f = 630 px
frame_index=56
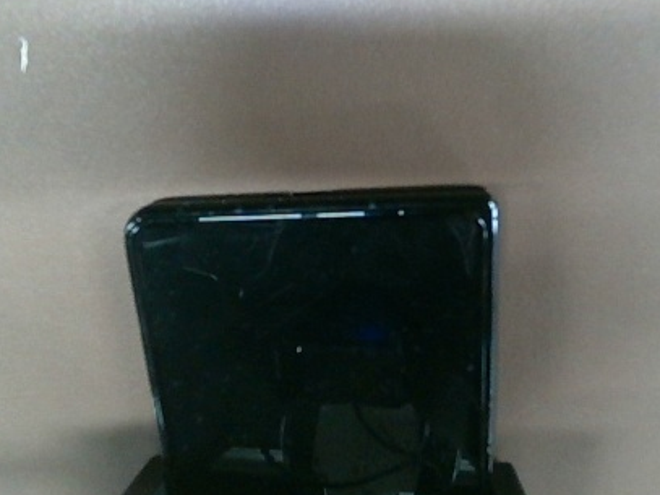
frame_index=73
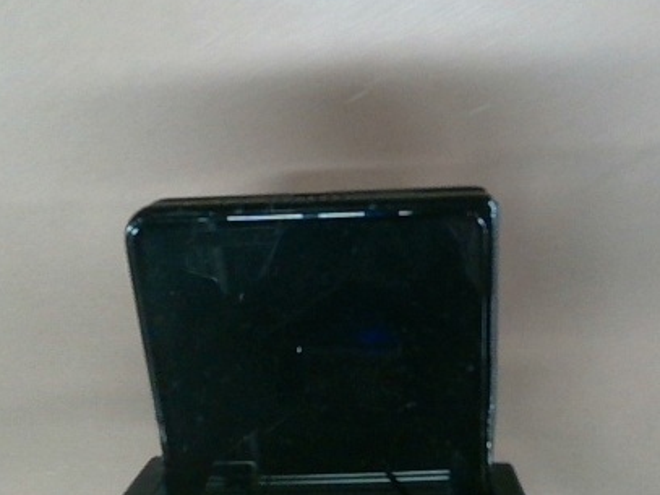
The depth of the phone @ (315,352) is 12.5 centimeters.
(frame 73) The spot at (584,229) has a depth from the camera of 18.5 centimeters.
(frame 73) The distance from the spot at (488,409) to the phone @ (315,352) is 3.7 centimeters.
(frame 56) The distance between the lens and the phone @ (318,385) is 12.3 centimeters.
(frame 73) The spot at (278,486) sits 13.2 centimeters from the camera.
